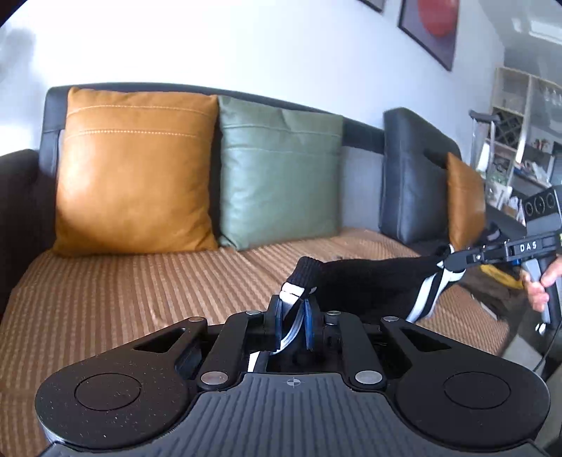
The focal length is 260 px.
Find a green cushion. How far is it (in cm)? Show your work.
Pixel: (280, 178)
Edges: (280, 108), (283, 241)
Apparent size = √((283 - 280)² + (241 - 108)²) = 133 px
Physical size ≈ 38.1 cm
Distance = focal length × physical size / apparent size = 260 × 38.1 / 133 = 74.5 cm
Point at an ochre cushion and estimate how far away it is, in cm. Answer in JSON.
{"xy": [133, 187], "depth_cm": 49.1}
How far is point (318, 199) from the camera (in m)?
0.775
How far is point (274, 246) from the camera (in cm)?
74.2
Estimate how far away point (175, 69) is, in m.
0.609
